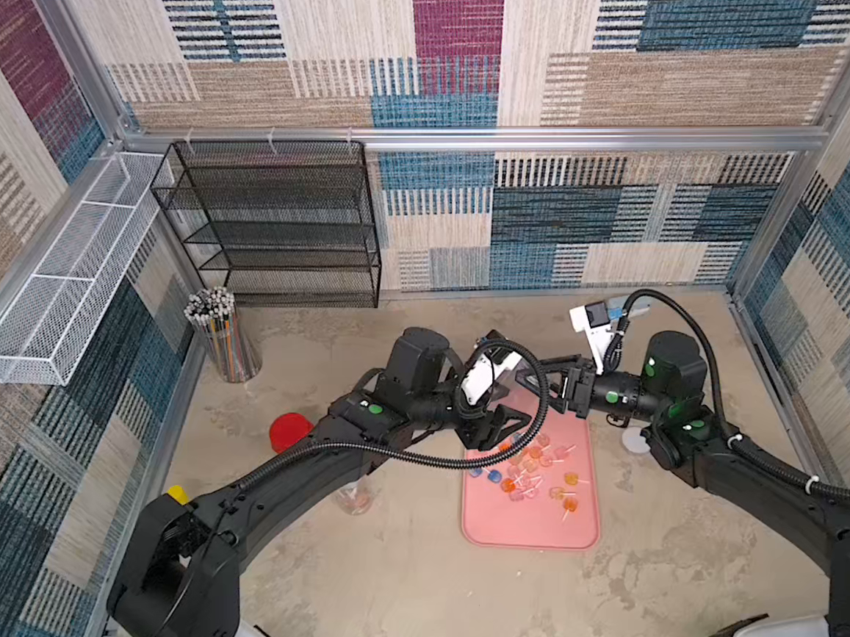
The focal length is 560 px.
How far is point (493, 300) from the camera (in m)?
1.245
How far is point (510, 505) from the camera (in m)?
0.922
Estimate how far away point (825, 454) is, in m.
1.008
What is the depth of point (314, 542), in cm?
89.1
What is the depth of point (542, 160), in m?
1.030
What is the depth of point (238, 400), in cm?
106.7
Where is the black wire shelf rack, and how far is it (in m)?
(272, 223), 1.125 m
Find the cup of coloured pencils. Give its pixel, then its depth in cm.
(215, 309), 95.9 cm
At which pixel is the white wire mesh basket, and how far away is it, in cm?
(115, 207), 89.2 cm
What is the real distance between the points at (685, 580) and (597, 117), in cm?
76.8
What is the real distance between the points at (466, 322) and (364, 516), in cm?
45.9
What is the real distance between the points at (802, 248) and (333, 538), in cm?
100.1
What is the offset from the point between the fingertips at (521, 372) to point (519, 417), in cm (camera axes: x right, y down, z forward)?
-0.7, 5.9, -3.2
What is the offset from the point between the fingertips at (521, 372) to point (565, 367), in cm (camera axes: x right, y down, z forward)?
4.7, -0.8, -6.5
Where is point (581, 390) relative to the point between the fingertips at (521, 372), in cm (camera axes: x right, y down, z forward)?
6.5, 2.0, -7.3
